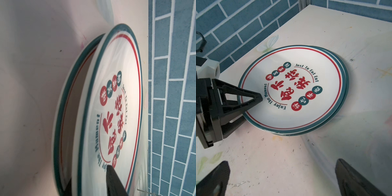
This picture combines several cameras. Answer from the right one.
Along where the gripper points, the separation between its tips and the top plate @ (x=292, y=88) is 155 mm.
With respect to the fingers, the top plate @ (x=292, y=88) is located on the right.
